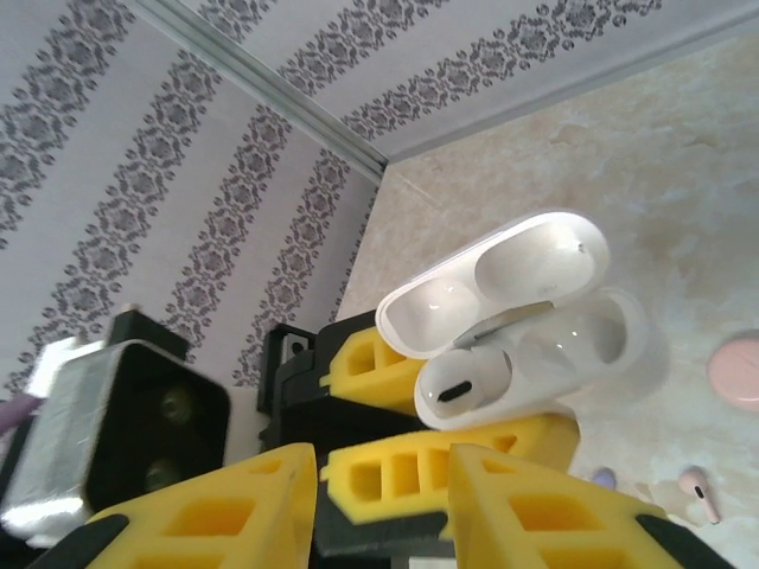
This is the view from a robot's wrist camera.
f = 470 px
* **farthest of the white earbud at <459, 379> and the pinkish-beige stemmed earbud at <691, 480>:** pinkish-beige stemmed earbud
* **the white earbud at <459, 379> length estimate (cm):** 2
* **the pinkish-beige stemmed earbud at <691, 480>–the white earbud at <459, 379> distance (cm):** 31
